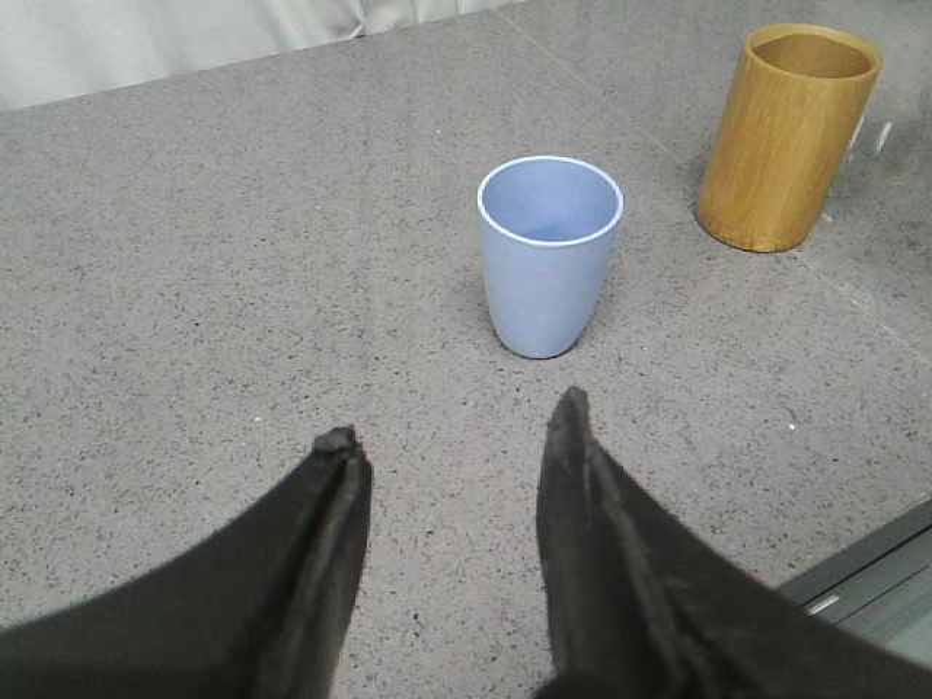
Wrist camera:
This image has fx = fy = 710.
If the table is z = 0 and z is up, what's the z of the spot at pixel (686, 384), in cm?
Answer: 0.0 centimetres.
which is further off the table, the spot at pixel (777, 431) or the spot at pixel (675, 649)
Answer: The spot at pixel (675, 649).
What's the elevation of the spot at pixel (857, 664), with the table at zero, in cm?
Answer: 27.2 centimetres.
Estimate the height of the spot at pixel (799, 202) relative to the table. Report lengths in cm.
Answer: 4.4 centimetres.
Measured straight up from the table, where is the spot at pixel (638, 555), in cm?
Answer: 26.0 centimetres.
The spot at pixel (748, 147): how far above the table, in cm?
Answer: 7.6 centimetres.
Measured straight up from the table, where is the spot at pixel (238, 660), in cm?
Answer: 27.4 centimetres.
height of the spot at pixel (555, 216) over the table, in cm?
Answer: 6.8 centimetres.
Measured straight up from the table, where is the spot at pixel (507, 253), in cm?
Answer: 9.3 centimetres.
